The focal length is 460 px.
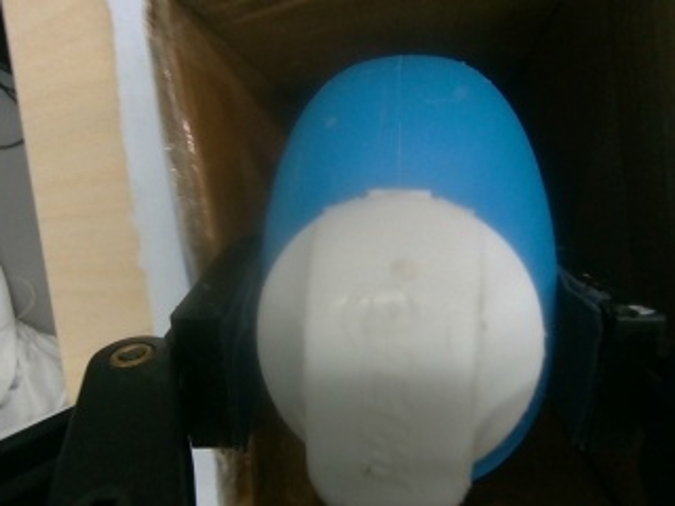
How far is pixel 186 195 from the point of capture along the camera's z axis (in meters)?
0.099

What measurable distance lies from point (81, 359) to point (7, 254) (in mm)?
1004

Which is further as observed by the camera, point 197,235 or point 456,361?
point 197,235

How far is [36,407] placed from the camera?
106.1cm

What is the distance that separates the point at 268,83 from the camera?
0.142 meters

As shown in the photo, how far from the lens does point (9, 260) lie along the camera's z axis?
1109mm

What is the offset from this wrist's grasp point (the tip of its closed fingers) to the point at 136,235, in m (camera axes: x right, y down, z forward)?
(-0.141, -0.019, 0.182)

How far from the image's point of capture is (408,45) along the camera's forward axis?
0.135 metres

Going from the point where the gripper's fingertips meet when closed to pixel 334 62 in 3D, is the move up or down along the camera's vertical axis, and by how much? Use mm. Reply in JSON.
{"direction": "up", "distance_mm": 65}

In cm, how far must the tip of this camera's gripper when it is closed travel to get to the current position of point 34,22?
33.2

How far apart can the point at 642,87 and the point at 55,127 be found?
0.334m

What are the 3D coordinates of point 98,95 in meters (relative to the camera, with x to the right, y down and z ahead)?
(-0.153, -0.101, 0.297)

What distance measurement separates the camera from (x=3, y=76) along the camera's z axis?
106.6 centimetres

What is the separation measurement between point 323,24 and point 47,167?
0.272m

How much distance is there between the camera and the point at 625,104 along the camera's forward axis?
9.7cm

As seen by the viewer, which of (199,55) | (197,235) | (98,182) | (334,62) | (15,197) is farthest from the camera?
(15,197)

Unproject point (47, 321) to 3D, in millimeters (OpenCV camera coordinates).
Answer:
(-682, 161, 1092)

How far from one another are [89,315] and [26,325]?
3.209ft

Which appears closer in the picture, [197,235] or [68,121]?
[197,235]

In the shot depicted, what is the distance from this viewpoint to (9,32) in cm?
31.6

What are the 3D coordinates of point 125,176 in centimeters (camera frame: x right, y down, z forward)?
(-13.4, -4.9, 29.4)

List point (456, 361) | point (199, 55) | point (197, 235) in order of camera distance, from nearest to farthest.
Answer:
point (456, 361) < point (197, 235) < point (199, 55)

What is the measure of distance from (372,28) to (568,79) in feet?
0.188

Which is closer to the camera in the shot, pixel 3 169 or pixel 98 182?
pixel 98 182

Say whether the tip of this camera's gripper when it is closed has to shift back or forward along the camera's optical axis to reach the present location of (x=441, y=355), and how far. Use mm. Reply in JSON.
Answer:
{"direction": "back", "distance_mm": 57}

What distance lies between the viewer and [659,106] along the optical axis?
85 mm

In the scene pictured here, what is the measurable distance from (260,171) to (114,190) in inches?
8.41
